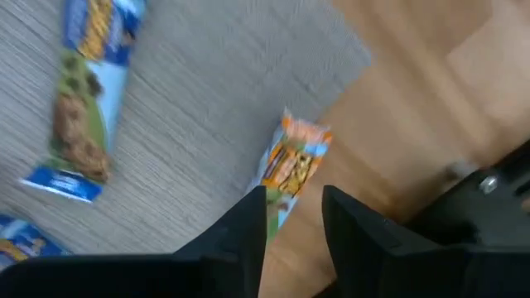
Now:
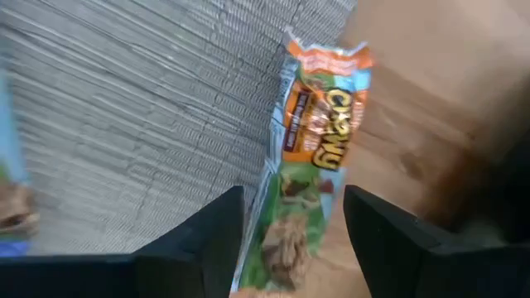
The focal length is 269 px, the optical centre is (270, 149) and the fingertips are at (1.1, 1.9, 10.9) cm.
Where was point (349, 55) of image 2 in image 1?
[318, 133]
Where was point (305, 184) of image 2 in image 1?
[270, 201]
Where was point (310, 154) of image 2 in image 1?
[277, 185]
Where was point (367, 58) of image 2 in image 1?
[328, 138]
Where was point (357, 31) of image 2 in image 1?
[327, 119]
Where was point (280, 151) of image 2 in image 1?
[261, 177]
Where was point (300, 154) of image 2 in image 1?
[272, 183]
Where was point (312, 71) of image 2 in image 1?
[292, 138]
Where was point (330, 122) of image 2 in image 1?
[295, 170]
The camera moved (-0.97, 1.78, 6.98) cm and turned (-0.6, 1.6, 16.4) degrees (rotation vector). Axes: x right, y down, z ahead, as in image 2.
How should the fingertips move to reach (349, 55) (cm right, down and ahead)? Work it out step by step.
Match in image 1: (318, 133)
Lens distortion: small
Without the rotation = (318, 133) rotated by (0.6, -1.6, -16.4) degrees = (304, 118)
Shift in y = 118 - 55 = 63 px
Pixels from centre = 118 - 149 = -31 px
Depth = (focal length * move down - pixels from centre * move ahead) / shift = (269 * 1.78 - (-31) * 6.98) / 63 = (478.82 - (-216.38)) / 63 = 695.2 / 63 = 11.0 cm
Right of the camera = (x - centre x) * depth / focal length = (349 - 270) * 11.0 / 269 = 3.2 cm
Down from the camera = (y - centre y) * depth / focal length = (55 - 149) * 11.0 / 269 = -3.8 cm
From the fingertips = (right, down, depth) - fingertips = (3.2, -3.8, 11.0) - (1.1, 1.9, 10.9) = (2.1, -5.7, 0.1) cm
Would closing now pinch that exact spot? no
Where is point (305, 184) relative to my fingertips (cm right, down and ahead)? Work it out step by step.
Match in image 1: (270, 201)
Lens distortion: small
Without the rotation = (270, 201) rotated by (0.6, -1.6, -16.4) degrees = (277, 197)
Shift in x = 277 - 305 = -28 px
Pixels from centre = 277 - 270 = 7 px
Depth = (focal length * move right - pixels from centre * move ahead) / shift = (269 * (-0.97) - 7 * 6.98) / (-28) = (-260.93 - 48.86) / (-28) = -309.79 / (-28) = 11.1 cm
Right of the camera = (x - centre x) * depth / focal length = (305 - 270) * 11.1 / 269 = 1.4 cm
Down from the camera = (y - centre y) * depth / focal length = (184 - 149) * 11.1 / 269 = 1.4 cm
From the fingertips = (right, down, depth) - fingertips = (1.4, 1.4, 11.1) - (1.1, 1.9, 10.9) = (0.3, -0.5, 0.2) cm
Would closing now pinch that exact spot? yes
